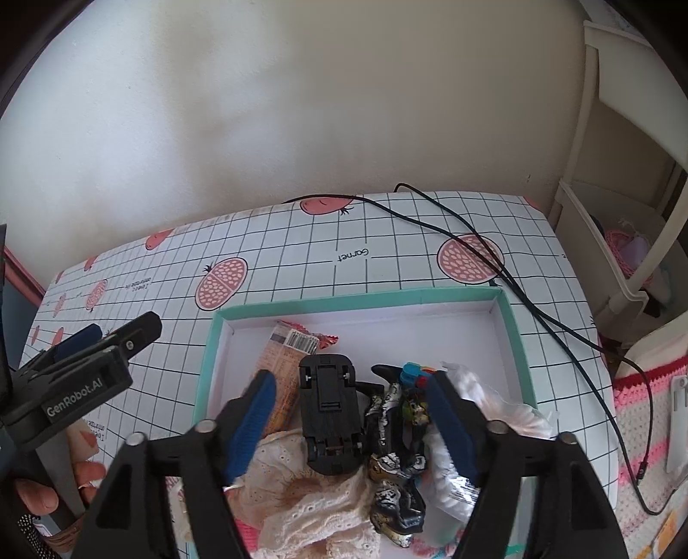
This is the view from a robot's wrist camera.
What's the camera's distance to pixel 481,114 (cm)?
Somewhere near 24.4 cm.
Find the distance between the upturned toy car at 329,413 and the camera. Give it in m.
About 0.141 m from the camera.
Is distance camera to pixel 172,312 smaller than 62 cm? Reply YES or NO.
YES.
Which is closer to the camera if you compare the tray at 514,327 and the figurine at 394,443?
The figurine sits closer.
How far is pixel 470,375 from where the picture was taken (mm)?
Around 112 mm.
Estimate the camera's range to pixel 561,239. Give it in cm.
I'd say 31.1 cm.
